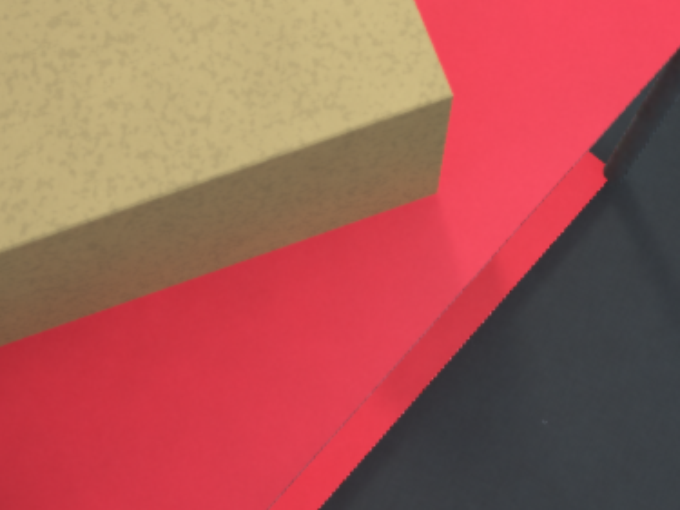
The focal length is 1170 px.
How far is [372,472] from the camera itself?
2.036ft

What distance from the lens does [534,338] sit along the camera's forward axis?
0.634 m

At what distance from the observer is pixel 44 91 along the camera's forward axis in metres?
0.321

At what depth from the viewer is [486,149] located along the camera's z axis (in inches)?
16.24

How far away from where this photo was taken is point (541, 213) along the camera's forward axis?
64.2 centimetres

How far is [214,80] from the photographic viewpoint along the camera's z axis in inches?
12.60

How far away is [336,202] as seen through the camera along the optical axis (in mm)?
376

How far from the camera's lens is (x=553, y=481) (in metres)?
0.617
